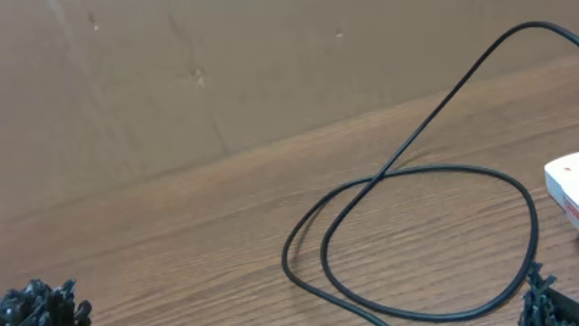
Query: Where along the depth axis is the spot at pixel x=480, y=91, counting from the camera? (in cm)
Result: About 57.5 cm
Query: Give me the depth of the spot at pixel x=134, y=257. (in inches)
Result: About 20.3 in
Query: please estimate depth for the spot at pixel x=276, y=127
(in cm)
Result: About 65.2 cm
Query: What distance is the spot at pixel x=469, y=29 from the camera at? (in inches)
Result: About 22.7 in
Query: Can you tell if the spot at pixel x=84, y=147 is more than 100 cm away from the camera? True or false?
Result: False
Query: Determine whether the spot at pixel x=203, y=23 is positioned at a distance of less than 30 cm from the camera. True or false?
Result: False
